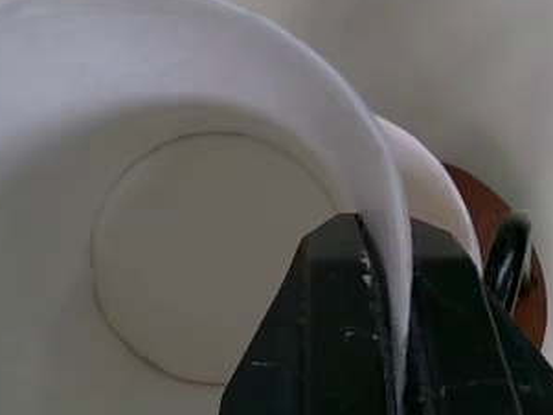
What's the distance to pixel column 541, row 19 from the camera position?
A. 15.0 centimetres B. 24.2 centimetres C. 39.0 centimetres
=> B
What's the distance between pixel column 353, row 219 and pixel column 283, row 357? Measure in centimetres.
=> 2.3 centimetres
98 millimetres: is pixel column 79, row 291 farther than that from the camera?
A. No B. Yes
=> B
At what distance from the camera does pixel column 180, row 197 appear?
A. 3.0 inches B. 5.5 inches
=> B
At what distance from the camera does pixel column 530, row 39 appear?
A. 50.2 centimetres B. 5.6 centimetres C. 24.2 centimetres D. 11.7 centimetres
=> C
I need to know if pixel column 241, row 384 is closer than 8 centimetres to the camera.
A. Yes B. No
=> A
